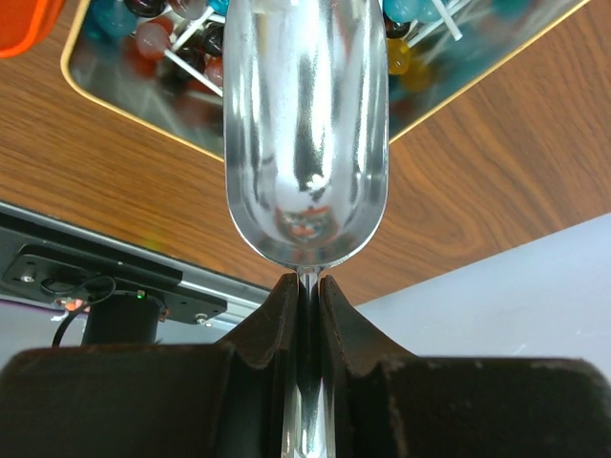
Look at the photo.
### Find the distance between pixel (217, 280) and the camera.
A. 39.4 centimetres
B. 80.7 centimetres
A.

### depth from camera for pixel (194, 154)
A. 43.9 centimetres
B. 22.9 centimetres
B.

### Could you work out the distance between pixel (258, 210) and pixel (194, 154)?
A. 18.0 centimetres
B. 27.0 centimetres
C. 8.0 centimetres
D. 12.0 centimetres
D.

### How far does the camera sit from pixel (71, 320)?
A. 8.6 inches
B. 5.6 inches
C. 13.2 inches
C.

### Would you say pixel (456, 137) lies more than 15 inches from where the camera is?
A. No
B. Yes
A.

